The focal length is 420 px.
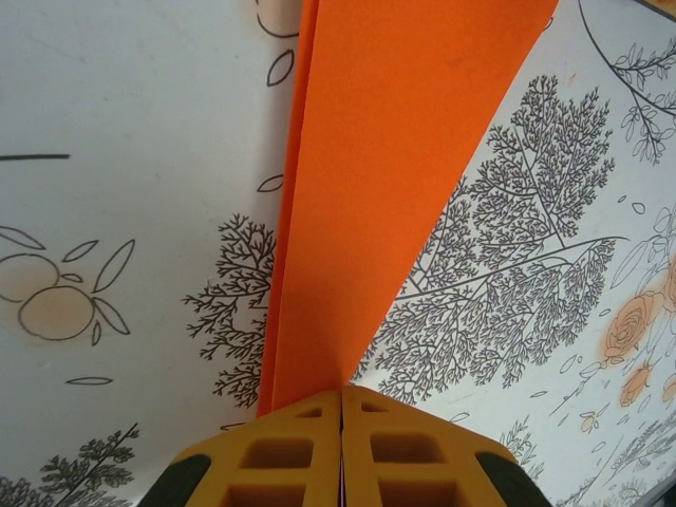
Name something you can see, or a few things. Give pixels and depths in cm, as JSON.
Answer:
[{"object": "paper", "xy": [391, 158], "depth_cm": 8.4}]

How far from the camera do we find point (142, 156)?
65mm

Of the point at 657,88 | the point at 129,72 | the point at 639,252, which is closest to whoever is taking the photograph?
the point at 129,72

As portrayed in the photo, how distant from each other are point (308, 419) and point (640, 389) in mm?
177

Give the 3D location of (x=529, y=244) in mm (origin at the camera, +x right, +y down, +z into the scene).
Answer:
(54, -3, 114)

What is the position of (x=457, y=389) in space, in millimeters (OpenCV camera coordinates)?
(36, 39, 121)

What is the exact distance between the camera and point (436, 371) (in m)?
0.114

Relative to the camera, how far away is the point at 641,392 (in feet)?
0.596

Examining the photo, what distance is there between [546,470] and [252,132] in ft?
0.571

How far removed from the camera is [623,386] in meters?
0.172

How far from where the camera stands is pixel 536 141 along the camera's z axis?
0.102 meters

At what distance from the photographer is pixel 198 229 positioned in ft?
0.238

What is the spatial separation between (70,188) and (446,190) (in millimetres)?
73

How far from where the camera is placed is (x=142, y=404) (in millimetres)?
78

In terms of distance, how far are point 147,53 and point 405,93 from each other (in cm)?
4.6

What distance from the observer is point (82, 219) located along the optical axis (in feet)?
0.210

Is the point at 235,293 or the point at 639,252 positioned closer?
the point at 235,293

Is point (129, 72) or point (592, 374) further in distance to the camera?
point (592, 374)
